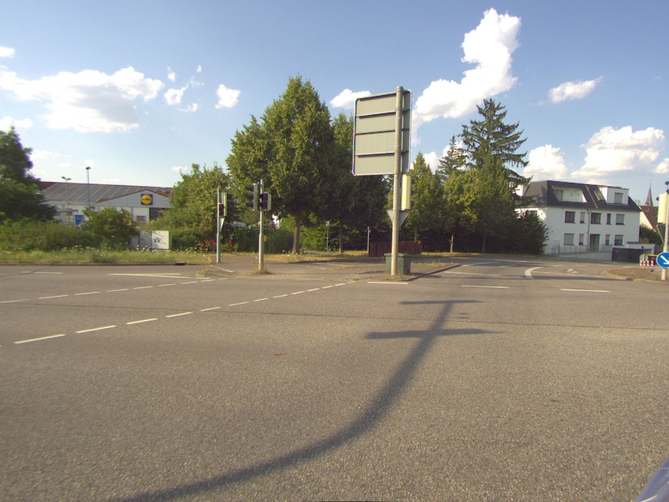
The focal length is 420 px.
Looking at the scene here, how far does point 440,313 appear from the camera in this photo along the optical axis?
26.0 feet

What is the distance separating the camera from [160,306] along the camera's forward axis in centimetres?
823

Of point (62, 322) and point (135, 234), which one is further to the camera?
point (135, 234)

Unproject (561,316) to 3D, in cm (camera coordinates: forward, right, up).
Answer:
(775, 433, -120)

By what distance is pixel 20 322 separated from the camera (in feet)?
22.2

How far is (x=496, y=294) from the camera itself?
1051 cm

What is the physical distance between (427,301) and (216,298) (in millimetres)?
4724

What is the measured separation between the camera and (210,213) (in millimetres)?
28392

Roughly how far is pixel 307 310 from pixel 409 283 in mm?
5187

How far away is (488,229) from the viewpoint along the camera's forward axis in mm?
41472

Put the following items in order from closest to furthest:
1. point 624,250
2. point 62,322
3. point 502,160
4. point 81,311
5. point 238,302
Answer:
1. point 62,322
2. point 81,311
3. point 238,302
4. point 502,160
5. point 624,250

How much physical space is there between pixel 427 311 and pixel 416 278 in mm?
5820

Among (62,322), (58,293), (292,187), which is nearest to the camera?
(62,322)

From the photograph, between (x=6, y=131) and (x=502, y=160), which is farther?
(x=502, y=160)

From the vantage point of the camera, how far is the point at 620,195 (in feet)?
192

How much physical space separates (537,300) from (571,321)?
249cm

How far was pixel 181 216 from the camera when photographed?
2894cm

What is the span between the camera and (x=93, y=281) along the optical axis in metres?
12.0

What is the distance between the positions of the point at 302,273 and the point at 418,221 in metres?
21.1

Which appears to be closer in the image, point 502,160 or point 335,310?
point 335,310

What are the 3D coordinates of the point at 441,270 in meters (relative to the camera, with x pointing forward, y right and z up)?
(17.53, 4.59, -0.81)

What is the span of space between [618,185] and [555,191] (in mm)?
11946

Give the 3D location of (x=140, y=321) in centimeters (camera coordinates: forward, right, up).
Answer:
(687, -312, -110)
